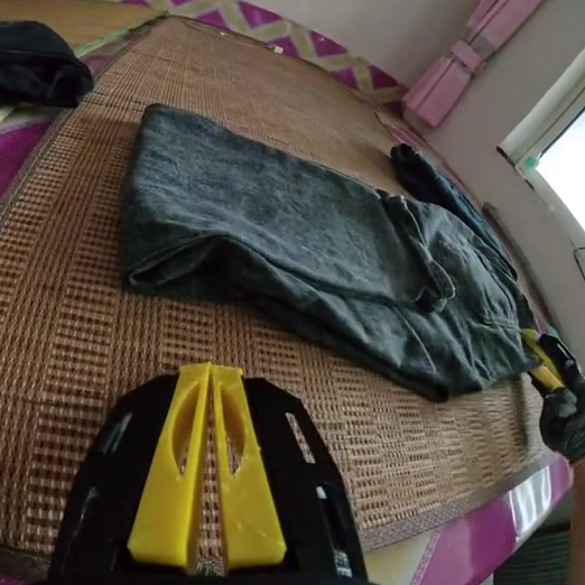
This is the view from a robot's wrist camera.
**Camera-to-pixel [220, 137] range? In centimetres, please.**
35.1

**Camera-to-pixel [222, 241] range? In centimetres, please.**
21.3

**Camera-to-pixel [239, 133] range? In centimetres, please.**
40.7

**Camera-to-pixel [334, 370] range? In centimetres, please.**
24.0

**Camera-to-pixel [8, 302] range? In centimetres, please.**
13.3

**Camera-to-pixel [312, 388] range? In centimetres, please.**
21.7

